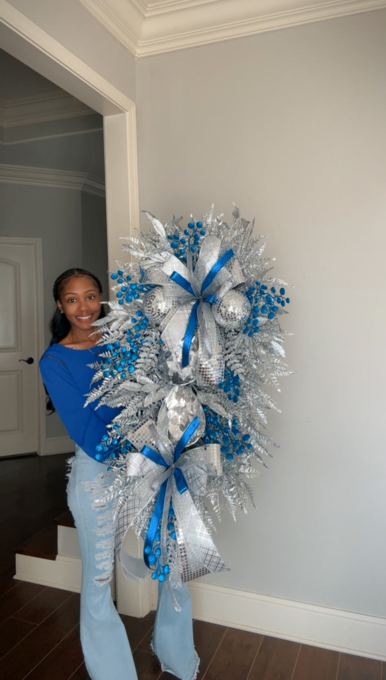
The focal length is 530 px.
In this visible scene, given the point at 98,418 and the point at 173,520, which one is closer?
the point at 173,520

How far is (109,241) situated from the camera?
2.29m

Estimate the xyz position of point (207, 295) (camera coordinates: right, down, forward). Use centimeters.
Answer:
(4, -12, 144)

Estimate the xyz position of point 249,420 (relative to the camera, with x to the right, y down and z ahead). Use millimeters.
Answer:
(169, 242, 1571)

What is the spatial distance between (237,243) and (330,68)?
91 centimetres

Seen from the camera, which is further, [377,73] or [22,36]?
[377,73]

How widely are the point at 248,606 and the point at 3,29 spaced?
7.47 feet

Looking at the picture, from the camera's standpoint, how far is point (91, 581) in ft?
5.62

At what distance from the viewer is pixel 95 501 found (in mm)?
1435

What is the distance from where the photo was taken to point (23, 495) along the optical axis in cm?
369

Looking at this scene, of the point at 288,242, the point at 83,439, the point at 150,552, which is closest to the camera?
the point at 150,552

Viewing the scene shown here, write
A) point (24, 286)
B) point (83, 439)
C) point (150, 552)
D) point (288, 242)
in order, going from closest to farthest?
point (150, 552)
point (83, 439)
point (288, 242)
point (24, 286)

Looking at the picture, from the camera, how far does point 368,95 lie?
6.31ft

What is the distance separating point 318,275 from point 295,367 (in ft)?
1.22

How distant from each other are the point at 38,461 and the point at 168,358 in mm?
3594

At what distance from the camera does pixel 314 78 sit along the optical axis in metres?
2.00

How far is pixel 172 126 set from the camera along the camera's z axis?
7.29 feet

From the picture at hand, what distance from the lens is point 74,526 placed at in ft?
8.14

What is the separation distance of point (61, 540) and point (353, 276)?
1.81 metres

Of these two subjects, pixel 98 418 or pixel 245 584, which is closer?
pixel 98 418

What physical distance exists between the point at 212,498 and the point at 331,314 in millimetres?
896

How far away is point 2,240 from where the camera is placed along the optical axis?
4594mm

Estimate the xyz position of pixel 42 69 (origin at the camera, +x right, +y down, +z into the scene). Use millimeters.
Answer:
(-520, -935, 1815)
